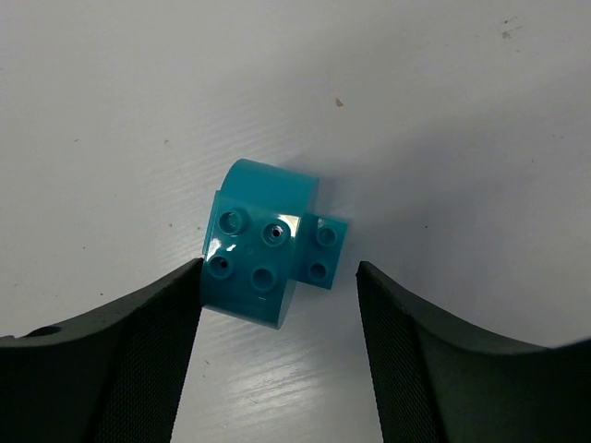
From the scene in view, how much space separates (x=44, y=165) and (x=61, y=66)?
0.057 m

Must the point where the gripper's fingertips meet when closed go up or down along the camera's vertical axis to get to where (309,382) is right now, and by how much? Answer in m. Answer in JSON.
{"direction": "down", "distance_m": 0.064}

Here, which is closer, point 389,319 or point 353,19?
point 389,319

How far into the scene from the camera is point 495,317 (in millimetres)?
168

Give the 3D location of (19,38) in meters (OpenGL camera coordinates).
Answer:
(-0.158, 0.107, -0.206)

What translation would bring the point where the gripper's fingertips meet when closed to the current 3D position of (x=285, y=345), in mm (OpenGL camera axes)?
(2, -45, -36)

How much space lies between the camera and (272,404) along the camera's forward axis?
0.188 meters

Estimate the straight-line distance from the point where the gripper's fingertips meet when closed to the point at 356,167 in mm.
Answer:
64

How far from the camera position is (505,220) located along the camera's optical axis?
166mm

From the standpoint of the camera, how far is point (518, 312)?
16.7 centimetres

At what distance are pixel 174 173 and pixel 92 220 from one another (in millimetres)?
56

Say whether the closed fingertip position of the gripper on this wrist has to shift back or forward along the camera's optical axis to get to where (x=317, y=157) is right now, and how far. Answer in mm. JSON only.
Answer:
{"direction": "forward", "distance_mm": 30}

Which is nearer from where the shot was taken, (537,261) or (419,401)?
(419,401)

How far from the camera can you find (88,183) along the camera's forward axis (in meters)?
0.201

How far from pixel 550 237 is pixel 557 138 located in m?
0.045

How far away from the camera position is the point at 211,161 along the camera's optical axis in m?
0.189

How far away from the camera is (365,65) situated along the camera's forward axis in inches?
6.85

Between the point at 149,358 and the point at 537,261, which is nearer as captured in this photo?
the point at 149,358

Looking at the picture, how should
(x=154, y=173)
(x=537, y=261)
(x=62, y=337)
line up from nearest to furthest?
1. (x=62, y=337)
2. (x=537, y=261)
3. (x=154, y=173)

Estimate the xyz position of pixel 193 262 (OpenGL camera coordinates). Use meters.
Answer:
(-0.039, -0.015, -0.139)

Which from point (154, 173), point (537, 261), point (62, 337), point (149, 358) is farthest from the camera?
point (154, 173)

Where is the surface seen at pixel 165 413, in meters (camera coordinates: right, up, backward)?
(-0.038, -0.056, -0.106)

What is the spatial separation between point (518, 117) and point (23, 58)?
26.6cm

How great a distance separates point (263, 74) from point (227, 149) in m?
0.042

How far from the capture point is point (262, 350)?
0.188 m

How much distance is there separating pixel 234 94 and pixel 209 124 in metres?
0.020

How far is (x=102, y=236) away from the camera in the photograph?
201 mm
